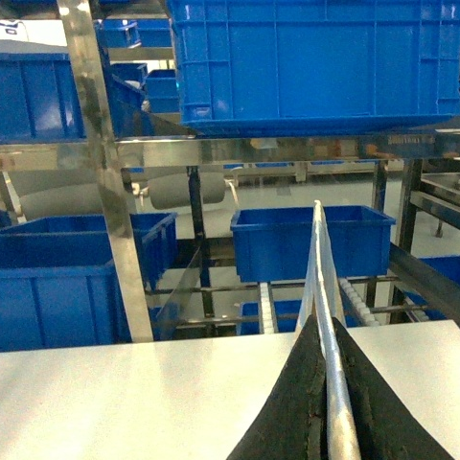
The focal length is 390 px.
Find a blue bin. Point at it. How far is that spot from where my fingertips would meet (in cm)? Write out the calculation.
Where the fingertips would meet: at (322, 326), depth ≈ 10.1 cm
Blue bin: at (270, 67), depth ≈ 51.4 cm
Forward = object depth - fingertip depth = 51.4 - 10.1 = 41.3 cm
Right of the fingertips ≈ -3.3 cm
Down from the fingertips ≈ -25.4 cm
Total distance = √(forward² + right² + down²) = √(41.3² + (-3.3)² + (-25.4)²) = 48.6 cm
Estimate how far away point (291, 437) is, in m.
0.061
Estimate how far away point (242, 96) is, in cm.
52.0
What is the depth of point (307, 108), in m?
0.529
